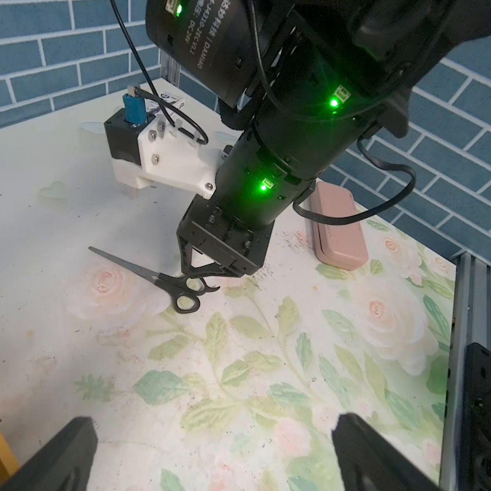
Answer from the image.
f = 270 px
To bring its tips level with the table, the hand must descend 7.2 inches.
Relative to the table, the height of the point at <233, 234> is 5.7 inches.
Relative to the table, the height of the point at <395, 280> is 0.0 inches.
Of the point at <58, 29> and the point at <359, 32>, the point at <58, 29> is lower.
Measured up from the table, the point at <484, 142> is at 6.1 inches.
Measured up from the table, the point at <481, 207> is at 3.3 inches.
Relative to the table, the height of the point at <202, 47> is 9.4 inches.
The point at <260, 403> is 0.0 inches above the table.
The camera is 11.3 inches above the table.
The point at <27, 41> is 3.2 inches above the table.
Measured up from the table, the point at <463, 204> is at 2.9 inches.
